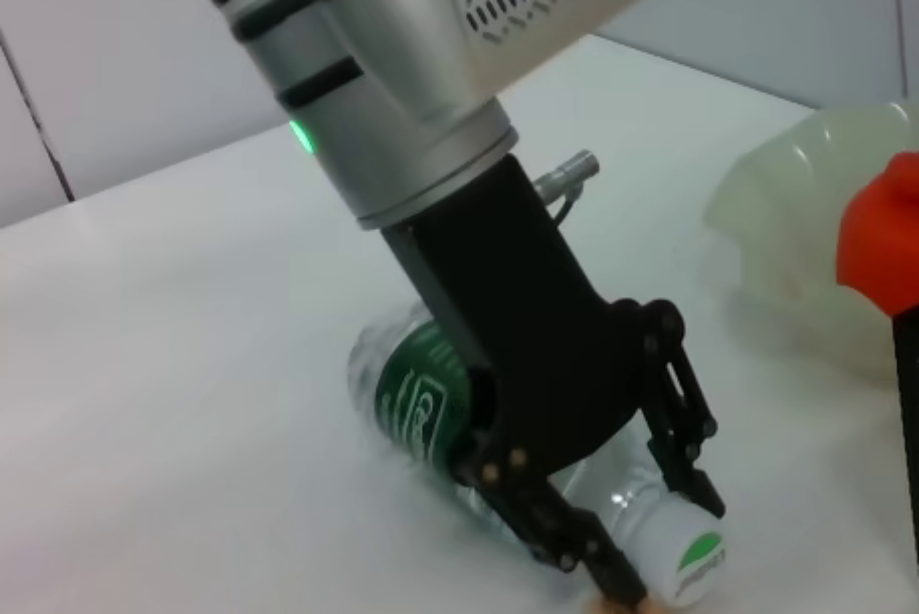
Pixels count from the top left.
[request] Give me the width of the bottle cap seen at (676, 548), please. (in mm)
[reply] Approximately 33mm.
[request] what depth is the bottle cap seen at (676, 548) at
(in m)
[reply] Approximately 0.394m.
